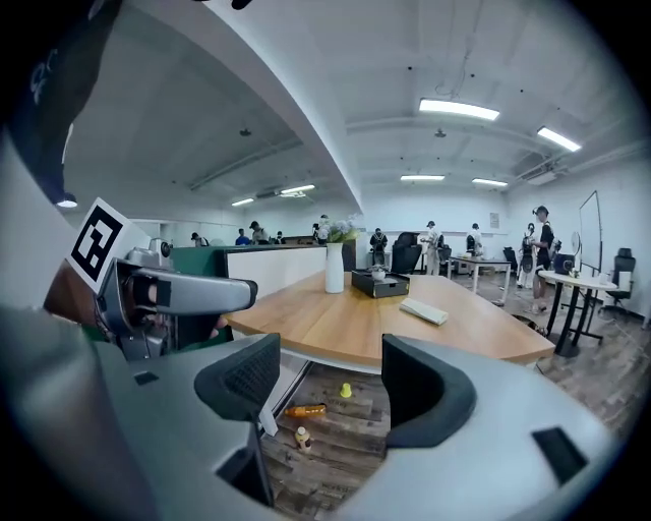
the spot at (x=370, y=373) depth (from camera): 1.0 meters.
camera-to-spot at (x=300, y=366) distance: 1.0 meters.
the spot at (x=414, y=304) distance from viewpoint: 0.5 meters.
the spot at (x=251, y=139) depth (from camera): 2.7 meters.
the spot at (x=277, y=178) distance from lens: 4.7 meters.
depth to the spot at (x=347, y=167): 2.8 meters.
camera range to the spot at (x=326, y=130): 1.6 meters.
